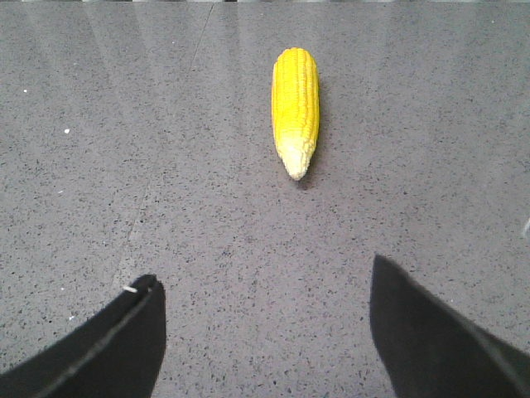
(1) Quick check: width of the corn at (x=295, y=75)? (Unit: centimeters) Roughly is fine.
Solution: 5cm.
